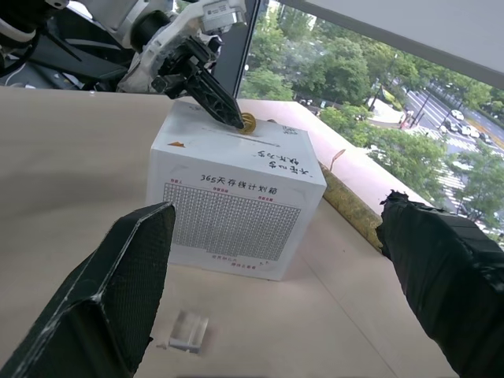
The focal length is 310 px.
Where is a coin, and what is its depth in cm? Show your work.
Location: (249, 122)
Edge pixels: (246, 134), (249, 113)
Apparent size = √((249 - 246)² + (134 - 113)²) = 21 px
Physical size ≈ 2.5 cm
Distance = focal length × physical size / apparent size = 310 × 2.5 / 21 = 36.9 cm
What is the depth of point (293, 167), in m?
0.313
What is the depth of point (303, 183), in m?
0.301
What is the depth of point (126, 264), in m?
0.067
